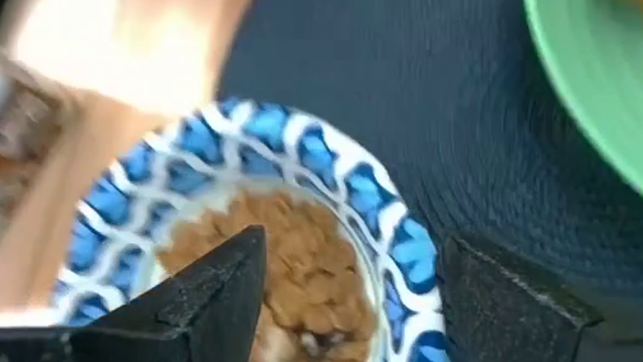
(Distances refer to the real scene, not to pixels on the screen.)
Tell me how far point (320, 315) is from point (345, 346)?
17mm

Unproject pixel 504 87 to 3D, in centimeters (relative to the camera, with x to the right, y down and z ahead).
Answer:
(8.0, -4.1, 18.0)

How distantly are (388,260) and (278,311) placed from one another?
6.9 cm

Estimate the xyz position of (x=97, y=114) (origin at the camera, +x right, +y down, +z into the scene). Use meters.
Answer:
(-0.154, -0.046, 0.279)

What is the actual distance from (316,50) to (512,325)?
178mm

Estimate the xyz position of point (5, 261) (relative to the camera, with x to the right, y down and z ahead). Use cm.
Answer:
(-22.4, 5.7, 28.8)

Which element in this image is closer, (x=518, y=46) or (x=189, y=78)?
(x=518, y=46)

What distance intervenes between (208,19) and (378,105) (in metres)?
0.13

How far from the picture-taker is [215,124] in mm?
177

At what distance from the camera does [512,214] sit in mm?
170

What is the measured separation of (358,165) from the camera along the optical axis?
6.04 inches

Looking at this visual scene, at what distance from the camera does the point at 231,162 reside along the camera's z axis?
18.8 cm

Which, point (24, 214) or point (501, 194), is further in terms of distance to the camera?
point (24, 214)

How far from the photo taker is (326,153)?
158 millimetres

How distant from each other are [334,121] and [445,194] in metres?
0.07

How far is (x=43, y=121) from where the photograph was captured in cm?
27.5

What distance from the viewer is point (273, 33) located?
0.759 ft

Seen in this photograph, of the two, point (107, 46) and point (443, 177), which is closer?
point (443, 177)

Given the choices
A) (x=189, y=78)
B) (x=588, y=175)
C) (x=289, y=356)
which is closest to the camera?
(x=588, y=175)

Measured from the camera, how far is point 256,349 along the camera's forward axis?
0.19 metres

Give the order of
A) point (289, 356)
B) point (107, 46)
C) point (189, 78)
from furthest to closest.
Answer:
point (107, 46) → point (189, 78) → point (289, 356)

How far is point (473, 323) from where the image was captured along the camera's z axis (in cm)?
8.9

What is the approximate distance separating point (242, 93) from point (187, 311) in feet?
0.61
